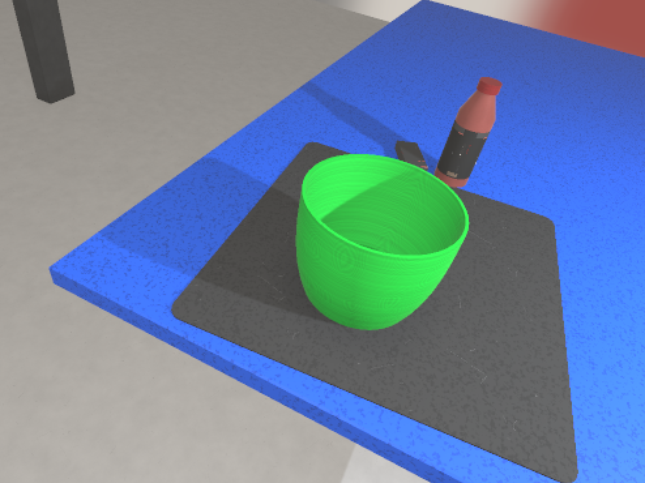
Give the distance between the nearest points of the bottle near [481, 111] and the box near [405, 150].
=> 1.6 centimetres
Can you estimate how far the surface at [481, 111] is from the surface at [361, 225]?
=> 24.6 centimetres
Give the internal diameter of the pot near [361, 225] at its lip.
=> 15.3 centimetres
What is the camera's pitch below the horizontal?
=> 41 degrees
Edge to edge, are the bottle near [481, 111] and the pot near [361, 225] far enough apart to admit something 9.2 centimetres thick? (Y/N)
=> Y
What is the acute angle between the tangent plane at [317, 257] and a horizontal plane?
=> 87 degrees
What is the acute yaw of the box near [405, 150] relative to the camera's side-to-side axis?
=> 86 degrees
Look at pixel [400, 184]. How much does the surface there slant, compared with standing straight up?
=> 1 degree
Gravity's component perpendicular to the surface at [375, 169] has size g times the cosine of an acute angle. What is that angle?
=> 89 degrees
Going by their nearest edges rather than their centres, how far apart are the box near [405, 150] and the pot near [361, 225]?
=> 18.8 centimetres
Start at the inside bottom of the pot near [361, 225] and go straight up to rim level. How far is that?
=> 11.3 centimetres
